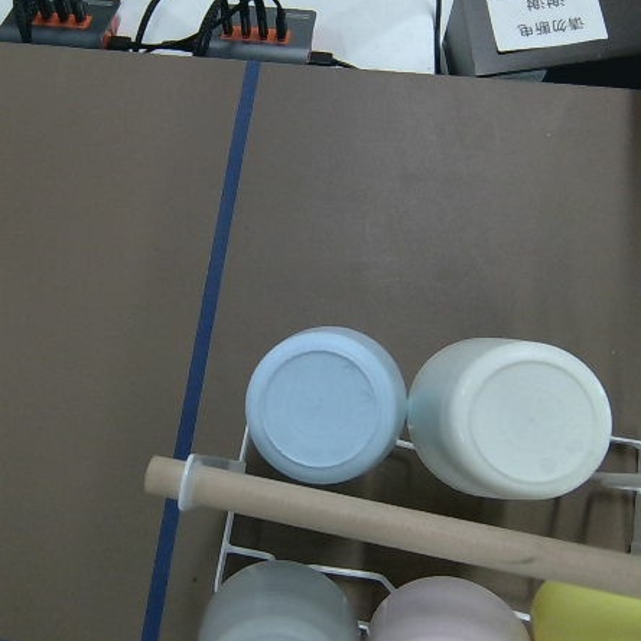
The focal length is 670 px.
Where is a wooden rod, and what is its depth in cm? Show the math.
Position in the image: (247, 495)
Opposite edges: (457, 560), (465, 522)
Apparent span = sqrt((465 - 457)**2 + (560 - 522)**2) = 39 px
True span ~ 1.3 cm
Distance from the camera = focal length * true span / apparent span = 670 * 1.3 / 39 = 22.3 cm
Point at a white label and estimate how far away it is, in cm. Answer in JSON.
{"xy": [527, 19], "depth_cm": 49.3}
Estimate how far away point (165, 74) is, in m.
0.468
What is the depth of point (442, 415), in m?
0.254
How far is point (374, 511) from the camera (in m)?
0.227
